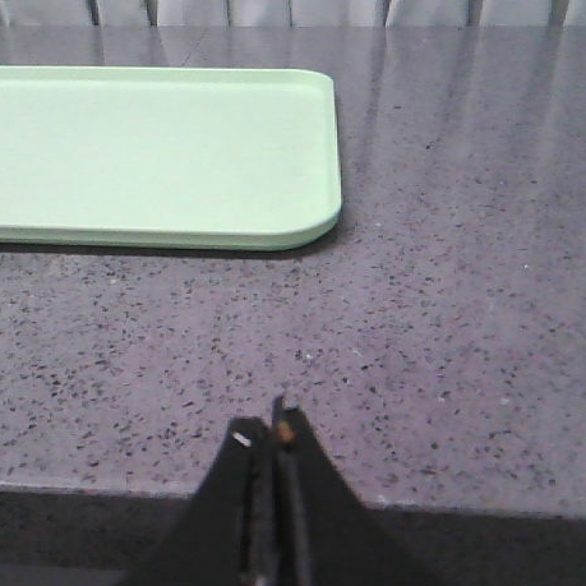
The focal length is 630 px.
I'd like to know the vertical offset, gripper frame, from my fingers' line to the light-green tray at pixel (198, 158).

Up by 0.6 inches.

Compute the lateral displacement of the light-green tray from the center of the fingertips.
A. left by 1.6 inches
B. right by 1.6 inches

A

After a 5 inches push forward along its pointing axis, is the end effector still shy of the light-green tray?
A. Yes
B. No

A

